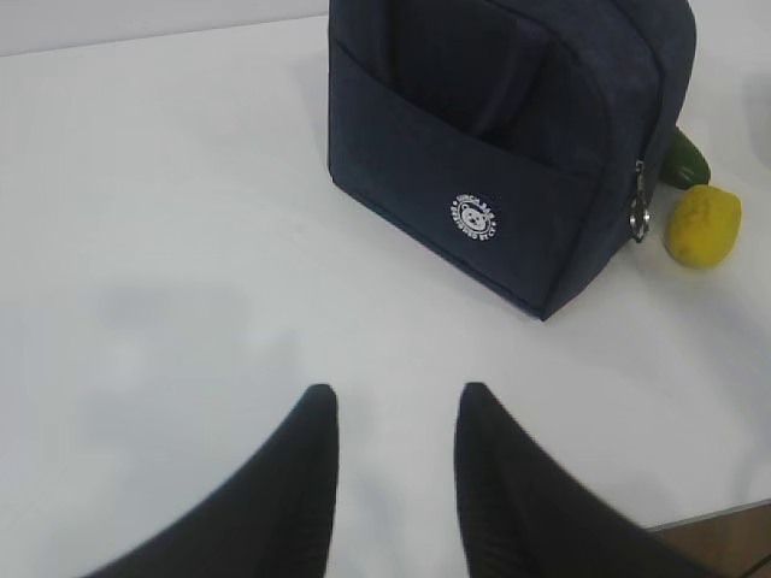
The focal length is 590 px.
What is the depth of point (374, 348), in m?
0.394
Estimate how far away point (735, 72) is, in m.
0.565
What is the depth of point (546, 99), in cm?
29.8
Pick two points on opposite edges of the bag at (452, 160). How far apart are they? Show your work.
Physical span ≈ 23.8 cm
Opposite edges: (328, 160), (661, 160)
Span in the image = 661 - 328 = 333 px
